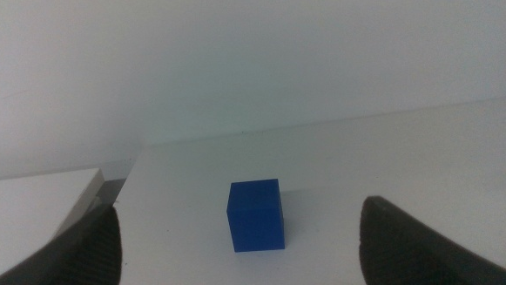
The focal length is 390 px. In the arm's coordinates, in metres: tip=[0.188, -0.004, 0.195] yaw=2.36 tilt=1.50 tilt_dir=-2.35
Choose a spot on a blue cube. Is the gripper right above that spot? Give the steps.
Blue cube: pixel (255, 213)
Going straight down, the gripper lands: below the image
Error right in the image ≈ 0.004 m
Error up in the image ≈ 0.207 m
Image right, in the arm's axes = (cos(yaw), sin(yaw)) = (cos(2.36), sin(2.36)) = (-0.710, 0.704)
Image up, in the arm's axes = (-sin(yaw), cos(yaw)) = (-0.704, -0.710)
Move = error right × image right + error up × image up = 0.004 × (-0.710, 0.704) + 0.207 × (-0.704, -0.710) = (-0.149, -0.144) m
Target = tip + move = (0.188, -0.004) + (-0.149, -0.144) = (0.039, -0.148) m
Length of the move = √((-0.149)² + (-0.144)²) = 0.207 m
Lined up (within 0.02 m)? 0.207 ≥ 0.02, so no
